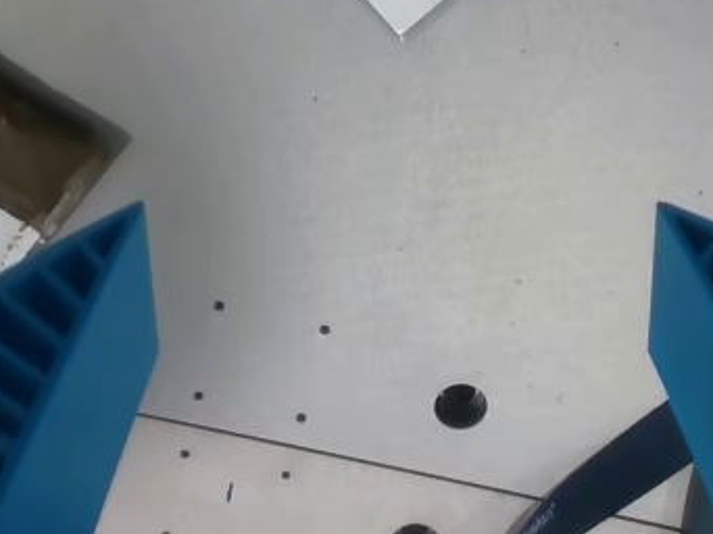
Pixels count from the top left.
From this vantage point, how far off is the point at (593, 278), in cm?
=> 41.0
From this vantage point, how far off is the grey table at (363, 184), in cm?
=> 39.8
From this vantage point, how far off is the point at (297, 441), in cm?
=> 44.3
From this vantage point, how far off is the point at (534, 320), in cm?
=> 41.7
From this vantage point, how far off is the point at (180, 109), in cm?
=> 38.9
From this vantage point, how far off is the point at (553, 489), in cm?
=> 44.7
